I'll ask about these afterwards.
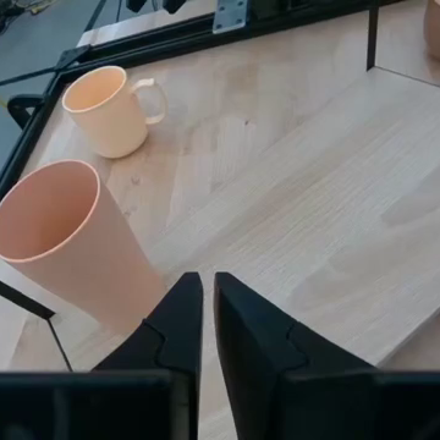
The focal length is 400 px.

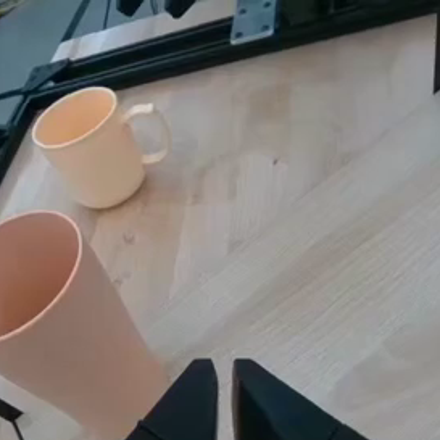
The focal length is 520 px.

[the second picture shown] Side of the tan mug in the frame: left.
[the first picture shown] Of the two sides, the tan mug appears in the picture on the left.
